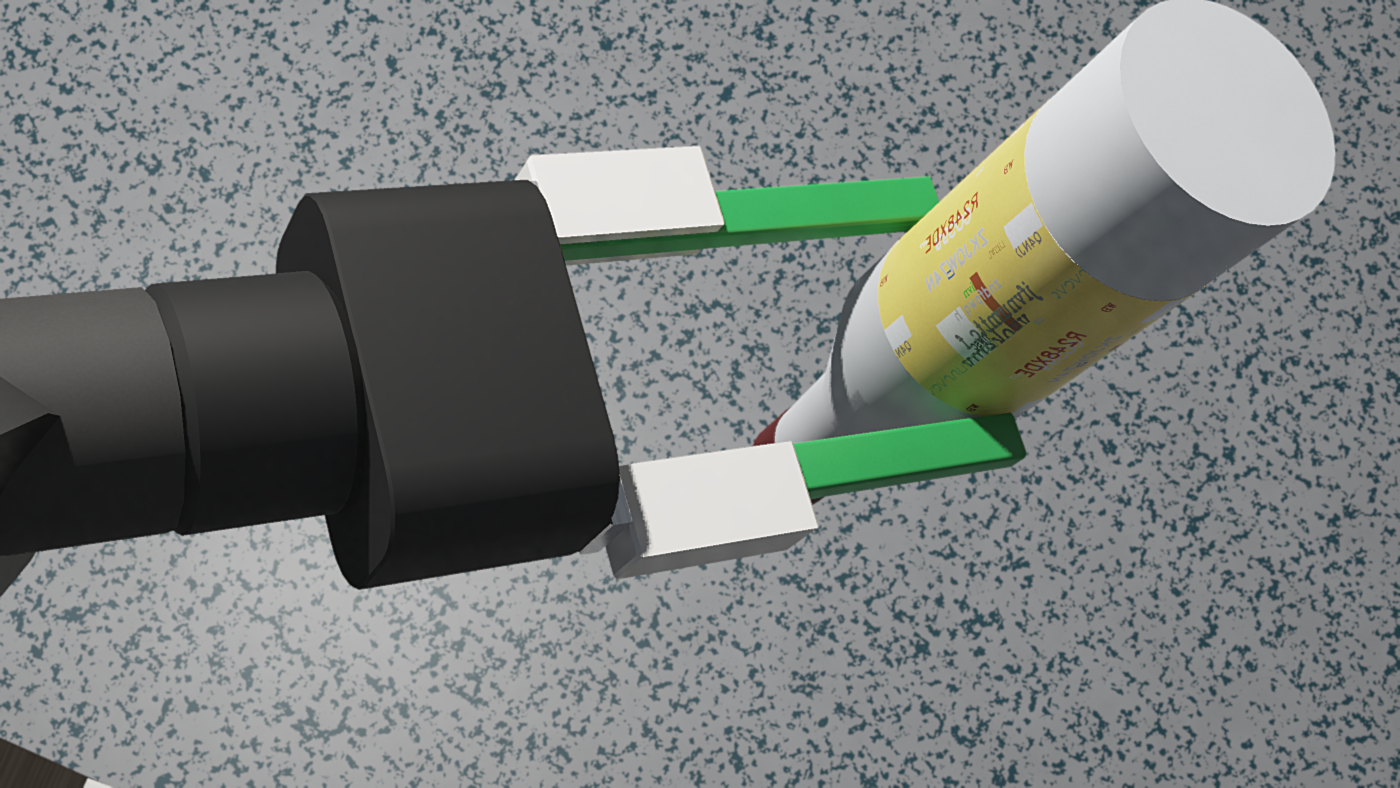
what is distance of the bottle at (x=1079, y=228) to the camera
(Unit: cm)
The distance from the camera to the bottle at (x=1079, y=228) is 45.1 centimetres.

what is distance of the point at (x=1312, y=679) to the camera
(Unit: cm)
The distance from the camera to the point at (x=1312, y=679) is 185.1 centimetres.

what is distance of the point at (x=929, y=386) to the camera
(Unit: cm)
The distance from the camera to the point at (x=929, y=386) is 51.9 centimetres.

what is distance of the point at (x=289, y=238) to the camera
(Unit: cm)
The distance from the camera to the point at (x=289, y=238) is 46.5 centimetres.

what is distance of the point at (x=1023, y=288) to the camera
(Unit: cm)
The distance from the camera to the point at (x=1023, y=288) is 47.4 centimetres.

